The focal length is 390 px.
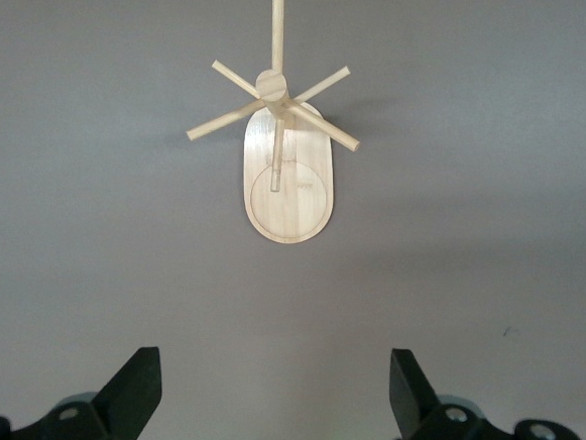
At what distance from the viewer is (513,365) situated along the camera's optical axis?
2.125 ft

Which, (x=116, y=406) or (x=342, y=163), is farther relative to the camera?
(x=342, y=163)

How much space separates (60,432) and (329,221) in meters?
0.537

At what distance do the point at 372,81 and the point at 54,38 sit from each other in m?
0.479

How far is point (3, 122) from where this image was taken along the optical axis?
0.608 meters

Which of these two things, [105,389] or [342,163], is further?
[342,163]

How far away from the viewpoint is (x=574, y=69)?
22.64 inches

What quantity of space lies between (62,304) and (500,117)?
30.11 inches

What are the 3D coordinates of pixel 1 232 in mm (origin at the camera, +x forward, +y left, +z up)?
(635, 472, -20)

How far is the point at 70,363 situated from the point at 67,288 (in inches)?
5.34

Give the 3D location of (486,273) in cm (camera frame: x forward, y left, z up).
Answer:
(62.5, -31.4, -8.7)

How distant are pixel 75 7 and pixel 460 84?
584 millimetres

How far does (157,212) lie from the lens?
0.625 m

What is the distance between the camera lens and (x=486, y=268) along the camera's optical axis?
2.047 ft

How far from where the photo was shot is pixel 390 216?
616mm

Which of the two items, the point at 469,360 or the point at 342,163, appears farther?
the point at 469,360

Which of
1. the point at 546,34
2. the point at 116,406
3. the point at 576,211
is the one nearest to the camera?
the point at 116,406

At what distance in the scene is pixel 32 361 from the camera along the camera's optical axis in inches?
26.34

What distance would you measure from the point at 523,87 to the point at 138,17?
585 millimetres

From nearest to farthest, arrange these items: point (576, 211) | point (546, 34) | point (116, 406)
point (116, 406) → point (546, 34) → point (576, 211)

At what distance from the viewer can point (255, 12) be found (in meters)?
0.576

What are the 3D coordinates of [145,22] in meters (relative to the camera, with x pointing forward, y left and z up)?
(0.581, 0.218, 0.292)

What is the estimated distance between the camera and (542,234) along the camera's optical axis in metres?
0.613
